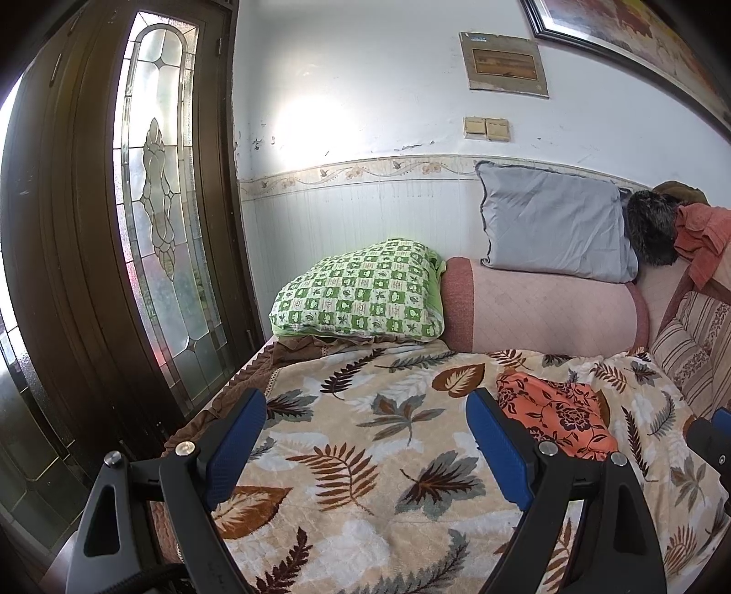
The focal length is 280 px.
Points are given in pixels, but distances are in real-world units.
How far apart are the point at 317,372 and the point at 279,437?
218mm

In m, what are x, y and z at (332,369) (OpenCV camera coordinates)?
(-0.083, 0.142, 0.708)

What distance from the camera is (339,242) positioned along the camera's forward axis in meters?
1.134

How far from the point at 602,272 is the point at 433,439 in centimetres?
82.3

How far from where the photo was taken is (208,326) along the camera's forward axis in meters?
1.010

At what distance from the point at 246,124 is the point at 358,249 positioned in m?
0.828

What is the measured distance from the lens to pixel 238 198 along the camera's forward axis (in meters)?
1.060

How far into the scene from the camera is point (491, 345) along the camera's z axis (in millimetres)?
773

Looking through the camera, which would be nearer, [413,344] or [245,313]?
[413,344]

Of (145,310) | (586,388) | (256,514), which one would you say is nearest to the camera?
(256,514)

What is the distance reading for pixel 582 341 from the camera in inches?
26.72

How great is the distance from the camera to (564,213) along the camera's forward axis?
0.723 metres

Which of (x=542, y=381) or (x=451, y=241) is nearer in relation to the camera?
(x=542, y=381)

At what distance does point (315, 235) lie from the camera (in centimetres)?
115.2

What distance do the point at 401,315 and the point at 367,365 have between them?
0.534ft

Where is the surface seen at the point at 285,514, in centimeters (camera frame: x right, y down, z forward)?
(-12.4, 31.2, 34.2)

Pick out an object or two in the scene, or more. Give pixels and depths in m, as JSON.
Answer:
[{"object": "blanket", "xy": [365, 457], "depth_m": 0.458}]

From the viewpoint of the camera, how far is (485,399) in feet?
0.331
